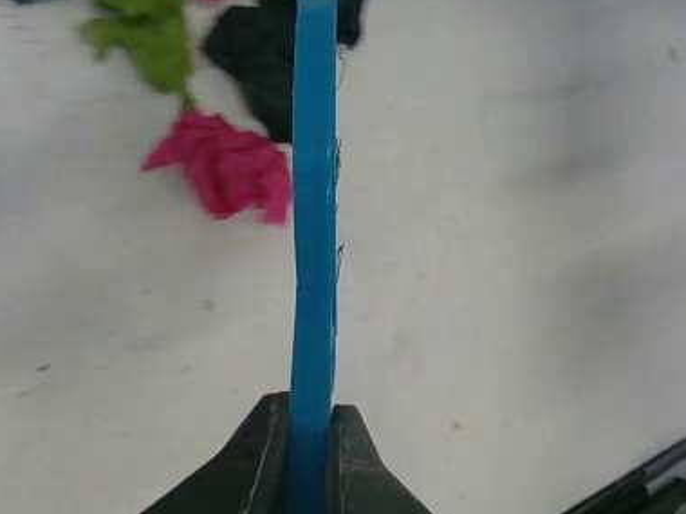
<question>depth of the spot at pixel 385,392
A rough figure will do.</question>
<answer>About 39 centimeters.</answer>
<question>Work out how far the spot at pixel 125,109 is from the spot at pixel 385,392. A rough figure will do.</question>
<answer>Just about 20 centimeters.</answer>
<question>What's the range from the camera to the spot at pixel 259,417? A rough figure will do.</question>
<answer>The spot at pixel 259,417 sits about 13 centimeters away.</answer>
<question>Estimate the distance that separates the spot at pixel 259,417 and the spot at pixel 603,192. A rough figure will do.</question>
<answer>About 42 centimeters.</answer>
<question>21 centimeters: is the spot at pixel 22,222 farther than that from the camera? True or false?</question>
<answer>true</answer>
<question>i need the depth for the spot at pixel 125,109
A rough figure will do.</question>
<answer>The camera is 30 centimeters from the spot at pixel 125,109.</answer>
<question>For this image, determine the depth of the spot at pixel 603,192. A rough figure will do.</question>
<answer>Roughly 50 centimeters.</answer>
